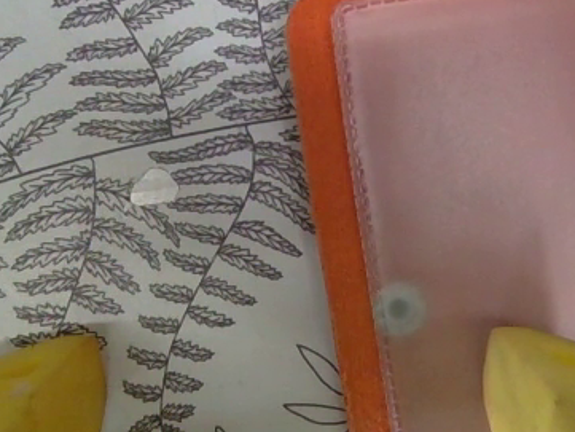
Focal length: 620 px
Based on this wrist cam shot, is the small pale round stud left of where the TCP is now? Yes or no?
no
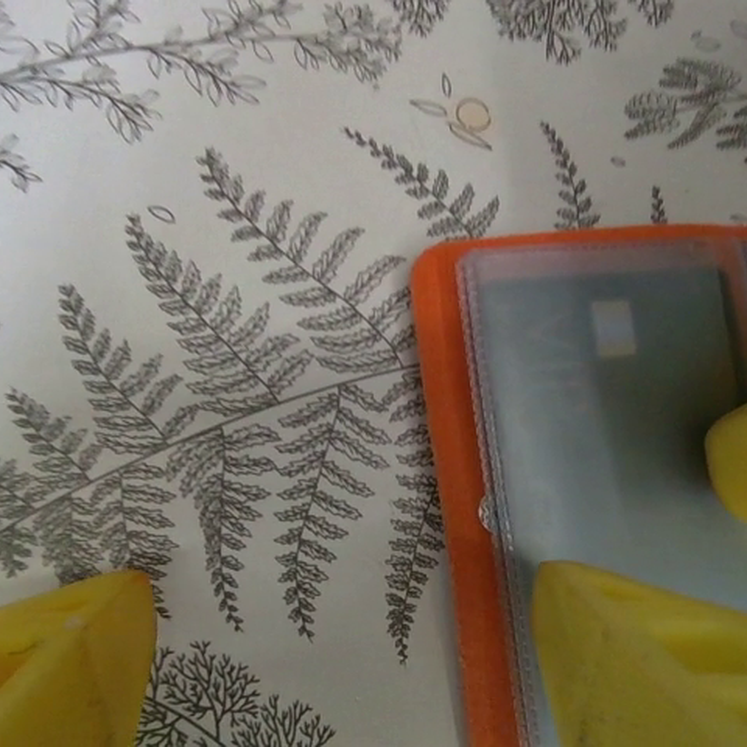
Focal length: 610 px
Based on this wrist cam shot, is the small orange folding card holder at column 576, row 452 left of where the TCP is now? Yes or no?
no
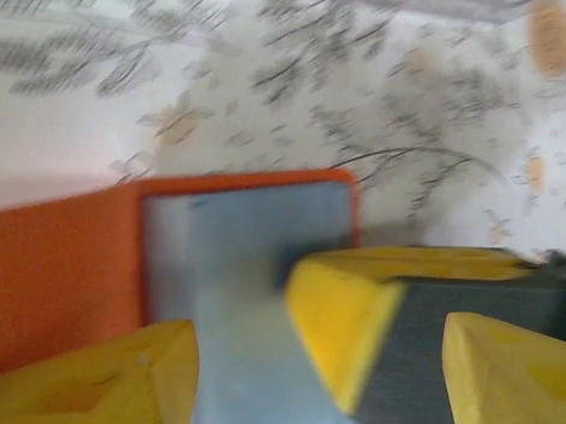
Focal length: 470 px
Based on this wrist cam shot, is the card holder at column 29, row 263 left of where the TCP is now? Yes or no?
yes
